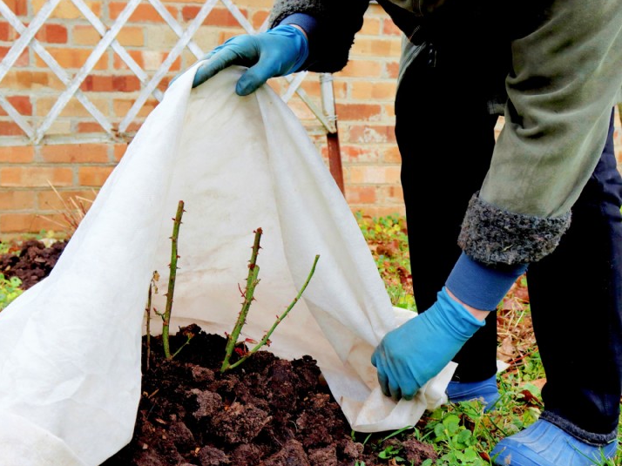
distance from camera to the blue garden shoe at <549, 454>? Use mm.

1726 mm.

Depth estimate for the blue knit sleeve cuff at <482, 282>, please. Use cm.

161.9 cm.

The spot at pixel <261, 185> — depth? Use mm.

1761 mm.

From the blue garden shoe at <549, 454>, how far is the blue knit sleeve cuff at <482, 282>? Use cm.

33.1 cm.

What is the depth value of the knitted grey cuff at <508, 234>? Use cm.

156.6 cm.

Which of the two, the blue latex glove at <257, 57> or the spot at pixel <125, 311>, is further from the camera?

The blue latex glove at <257, 57>.

